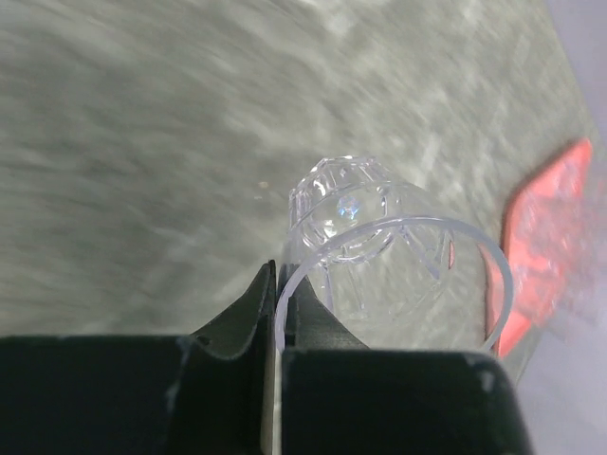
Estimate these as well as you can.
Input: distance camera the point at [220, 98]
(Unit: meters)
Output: 0.193 m from the camera.
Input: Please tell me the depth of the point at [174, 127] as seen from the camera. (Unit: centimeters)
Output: Close to 18.3 cm.
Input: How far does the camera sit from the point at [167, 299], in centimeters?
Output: Close to 21.2 cm.
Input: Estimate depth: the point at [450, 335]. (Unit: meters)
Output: It's about 0.474 m away.
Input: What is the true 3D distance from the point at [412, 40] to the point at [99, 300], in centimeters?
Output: I'd say 26.2 cm.
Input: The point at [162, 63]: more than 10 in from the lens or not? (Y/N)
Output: N
